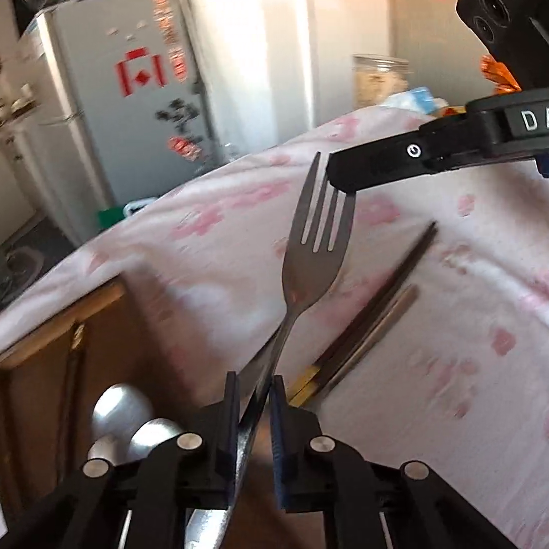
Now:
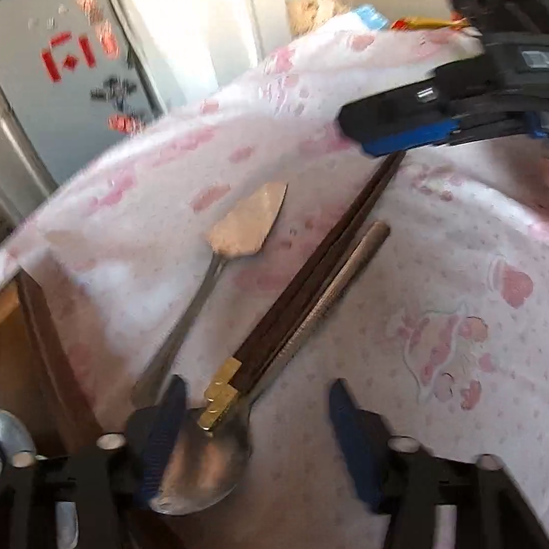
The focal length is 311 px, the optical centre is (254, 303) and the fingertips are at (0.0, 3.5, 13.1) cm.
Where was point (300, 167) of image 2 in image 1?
[359, 233]
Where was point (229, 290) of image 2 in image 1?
[306, 322]
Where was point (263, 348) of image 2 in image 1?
[327, 368]
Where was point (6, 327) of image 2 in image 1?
[98, 320]
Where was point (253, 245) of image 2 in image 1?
[322, 290]
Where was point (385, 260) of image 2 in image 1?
[414, 315]
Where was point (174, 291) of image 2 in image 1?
[262, 316]
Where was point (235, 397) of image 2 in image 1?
[309, 396]
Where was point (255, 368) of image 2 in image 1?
[323, 379]
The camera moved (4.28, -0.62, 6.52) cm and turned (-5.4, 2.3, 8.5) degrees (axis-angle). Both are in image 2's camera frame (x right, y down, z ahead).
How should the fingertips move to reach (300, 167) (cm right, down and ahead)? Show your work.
Same point in image 1: (359, 233)
Lens distortion: too large to triangulate
Estimated depth: about 21.9 cm
Right of the camera: about 3.5 cm
Down from the camera: about -10.4 cm
Offset = (right, down, depth) - fingertips = (3.5, -10.4, 21.9) - (0.0, 3.5, 13.1) = (3.5, -13.9, 8.8) cm
Between the fingers? no
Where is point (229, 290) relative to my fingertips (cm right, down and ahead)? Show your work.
Same point in image 1: (306, 322)
Lens distortion: small
With the camera's turn undone = (306, 322) rotated by (5.4, -2.3, -8.5) degrees = (293, 286)
Parallax in x = 293 - 229 = 64 px
Pixels from centre = 293 - 254 = 39 px
Depth = (focal length * move right - pixels from centre * move ahead) / parallax = (311 * 4.28 - 39 * 6.52) / 64 = (1331.08 - 254.28) / 64 = 1076.8 / 64 = 16.8 cm
Right of the camera = (x - centre x) * depth / focal length = (229 - 254) * 16.8 / 311 = -1.4 cm
Down from the camera = (y - centre y) * depth / focal length = (290 - 303) * 16.8 / 311 = -0.7 cm
Offset = (right, down, depth) - fingertips = (-1.4, -0.7, 16.8) - (0.0, 3.5, 13.1) = (-1.4, -4.2, 3.7) cm
Between the fingers? no
